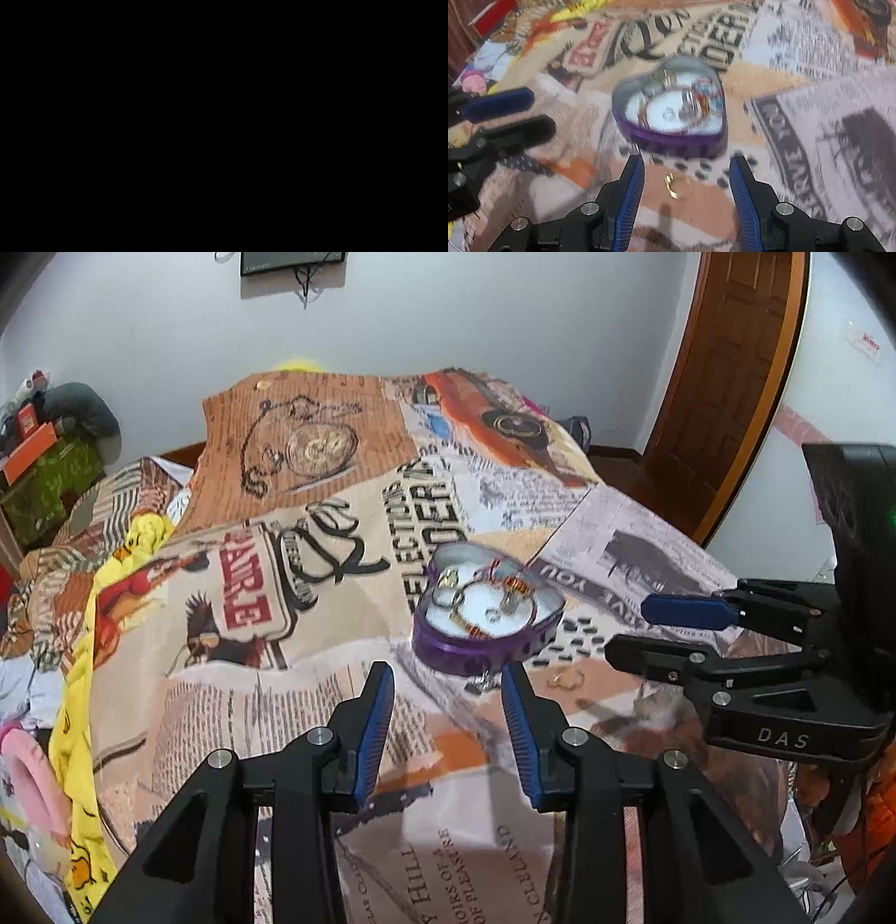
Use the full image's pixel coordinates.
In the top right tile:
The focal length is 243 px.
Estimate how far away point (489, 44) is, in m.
0.694
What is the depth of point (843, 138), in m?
0.191
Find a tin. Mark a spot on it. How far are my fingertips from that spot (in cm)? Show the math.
Where the fingertips would meet: pixel (685, 170), depth ~ 12.9 cm
Tin: pixel (675, 136), depth ~ 18.5 cm
Ahead = object depth - fingertip depth = 18.5 - 12.9 = 5.6 cm
Right of the fingertips ~ -0.7 cm
Down from the fingertips ~ -1.1 cm
Distance = sqrt(ahead**2 + right**2 + down**2) = sqrt(5.6**2 + (-0.7)**2 + (-1.1)**2) = 5.7 cm
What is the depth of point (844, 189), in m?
0.163
